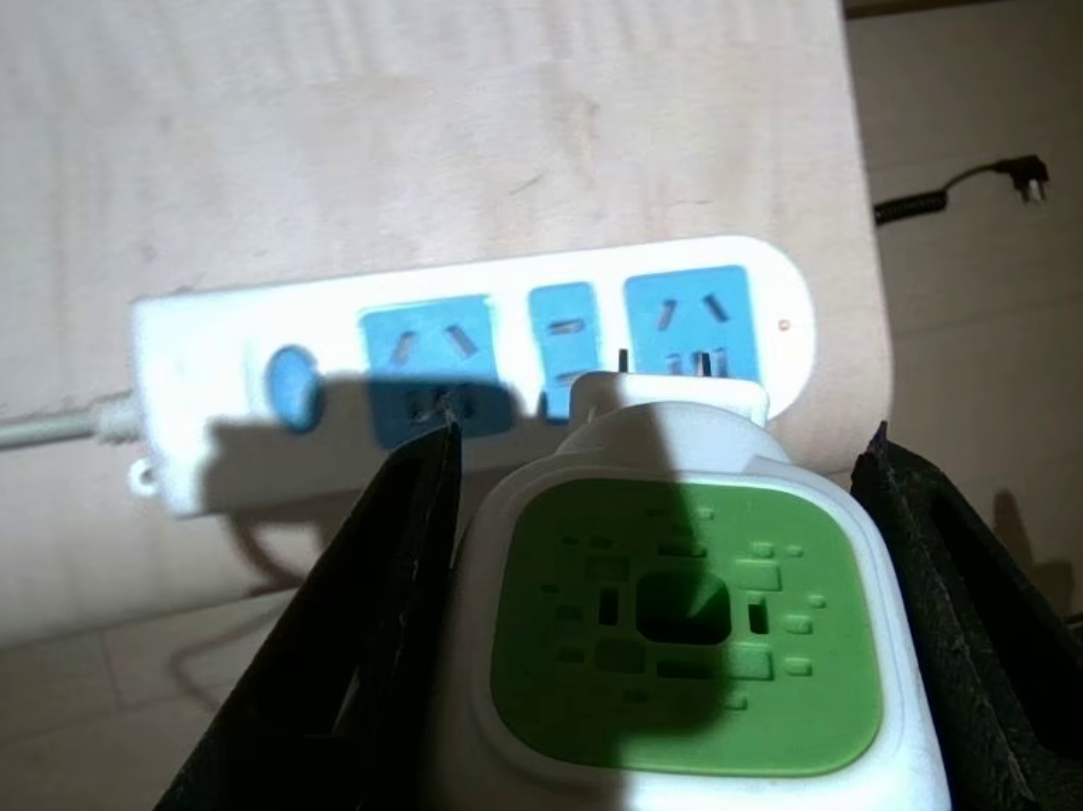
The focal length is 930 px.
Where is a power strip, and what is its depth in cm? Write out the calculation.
Pixel: (298, 374)
Edge pixels: (142, 409), (814, 336)
Span in the image = √((814 - 142)² + (409 - 336)²) = 676 px
Real span ≈ 16.9 cm
Depth = focal length · real span / span in the image = 930 · 16.9 / 676 = 23.2 cm
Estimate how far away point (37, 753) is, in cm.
92.9
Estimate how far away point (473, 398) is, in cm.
23.0
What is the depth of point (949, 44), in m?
1.067
